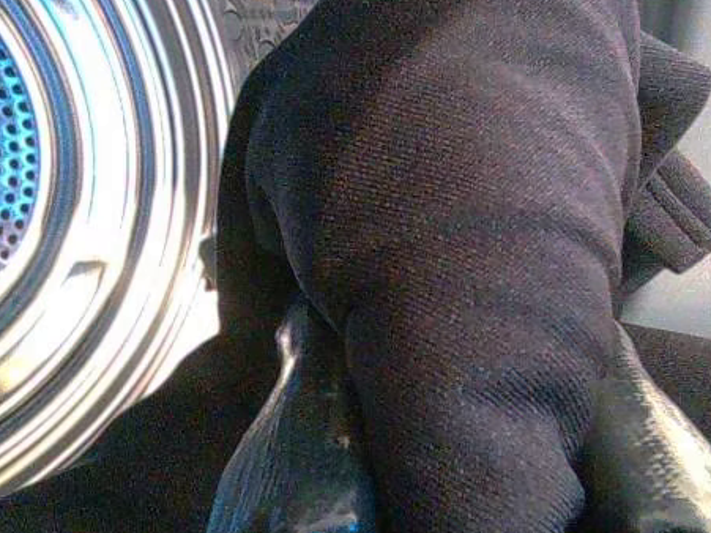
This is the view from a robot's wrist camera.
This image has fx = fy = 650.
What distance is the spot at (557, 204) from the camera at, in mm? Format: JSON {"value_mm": 66}
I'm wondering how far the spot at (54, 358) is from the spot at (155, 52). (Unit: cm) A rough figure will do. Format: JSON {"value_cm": 25}
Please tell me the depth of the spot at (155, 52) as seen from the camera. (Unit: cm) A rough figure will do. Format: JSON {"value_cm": 51}
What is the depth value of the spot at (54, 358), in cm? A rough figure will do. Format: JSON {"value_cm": 49}
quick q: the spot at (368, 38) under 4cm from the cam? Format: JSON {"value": false}
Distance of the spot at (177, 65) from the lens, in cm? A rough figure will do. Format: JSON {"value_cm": 51}
